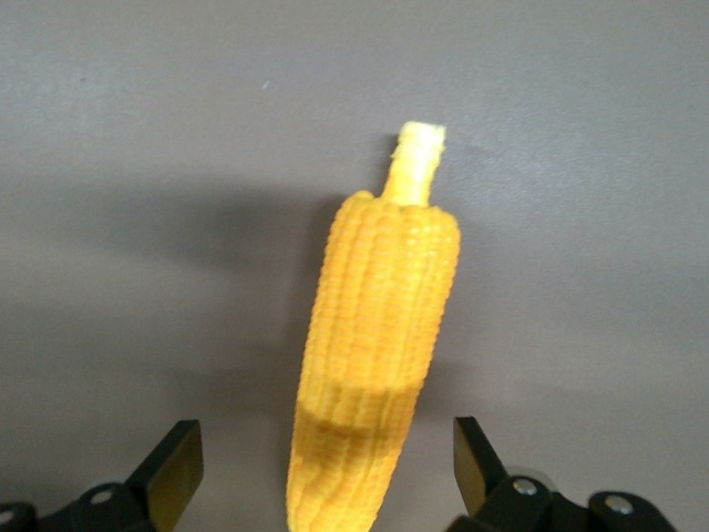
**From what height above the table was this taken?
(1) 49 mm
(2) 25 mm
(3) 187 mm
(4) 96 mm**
3

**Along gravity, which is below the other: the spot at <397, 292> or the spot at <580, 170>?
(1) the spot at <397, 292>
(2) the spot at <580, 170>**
2

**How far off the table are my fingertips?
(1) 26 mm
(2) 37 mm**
2

